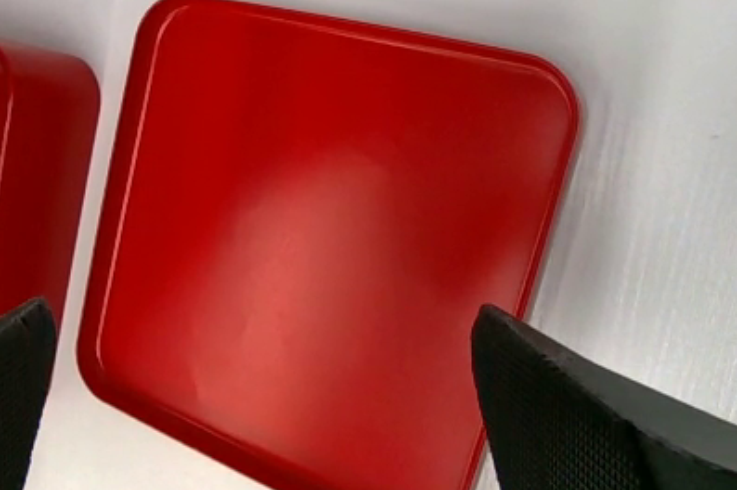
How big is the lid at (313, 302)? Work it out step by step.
Real span ≈ 18.8 cm
Edge pixels: (276, 488), (369, 25)
Apparent span = sqrt((369 - 276)^2 + (488 - 25)^2) = 472 px
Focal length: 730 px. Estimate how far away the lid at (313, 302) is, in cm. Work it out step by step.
Distance = focal length * real span / apparent span = 730 * 18.8 / 472 = 29.1 cm
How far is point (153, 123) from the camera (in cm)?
32.3
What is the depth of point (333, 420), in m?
0.29
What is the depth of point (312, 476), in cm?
29.6
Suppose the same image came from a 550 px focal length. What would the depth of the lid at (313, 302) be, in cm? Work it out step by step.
Distance = focal length * real span / apparent span = 550 * 18.8 / 472 = 21.9 cm
